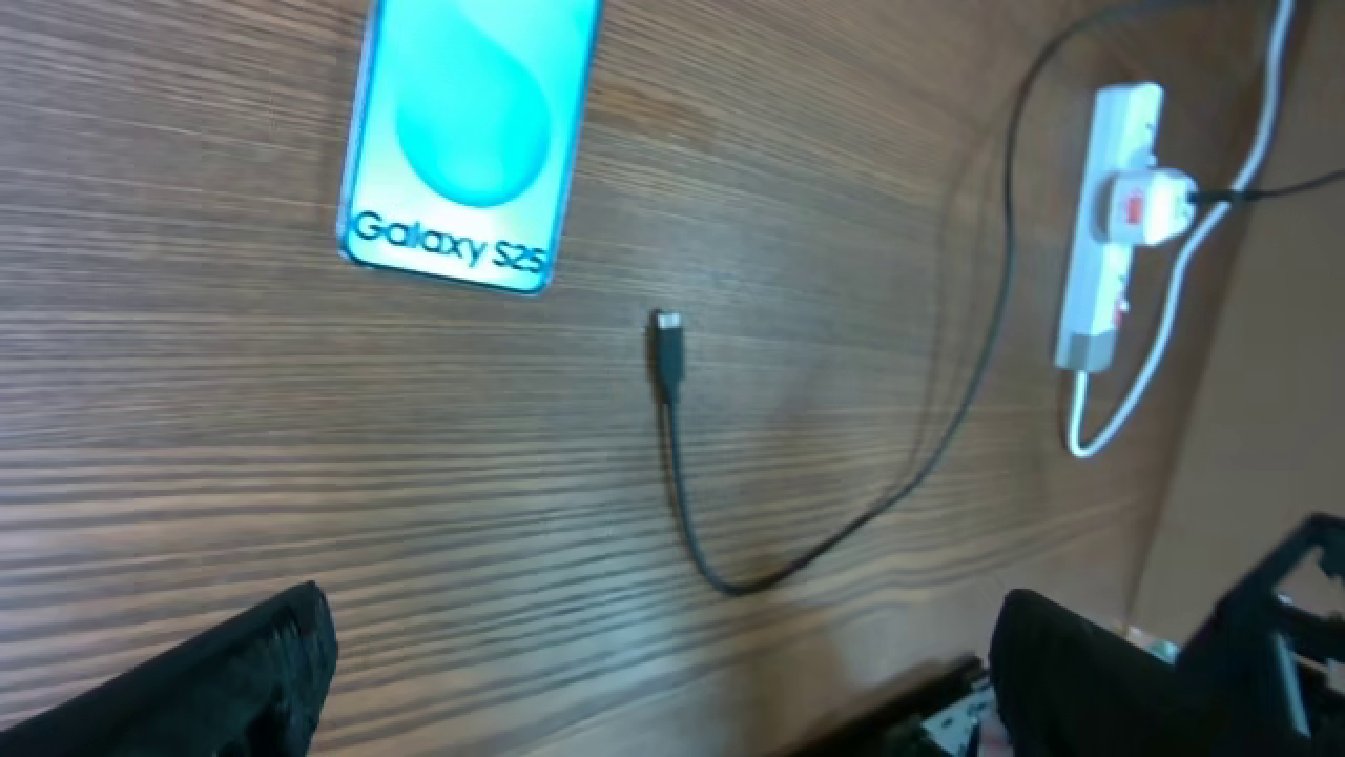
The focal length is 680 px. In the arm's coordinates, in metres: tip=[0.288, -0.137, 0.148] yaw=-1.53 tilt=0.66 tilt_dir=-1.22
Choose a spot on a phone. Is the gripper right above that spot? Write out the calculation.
Phone: pixel (473, 66)
Going straight down, the gripper lands at: (373, 374)
Error right in the picture ≈ 0.037 m
Error up in the picture ≈ 0.096 m
Picture right, in the arm's axes = (cos(yaw), sin(yaw)) = (cos(-1.53), sin(-1.53)) = (0.041, -0.999)
Picture up, in the arm's axes = (-sin(yaw), cos(yaw)) = (0.999, 0.041)
Move = error right × picture right + error up × picture up = 0.037 × (0.041, -0.999) + 0.096 × (0.999, 0.041) = (0.097, -0.033) m
Goal = tip + move = (0.288, -0.137) + (0.097, -0.033) = (0.385, -0.170) m
Distance to move = √(0.097² + (-0.033)²) = 0.102 m
Lined up (within 0.02 m)? 0.102 ≥ 0.02, so no
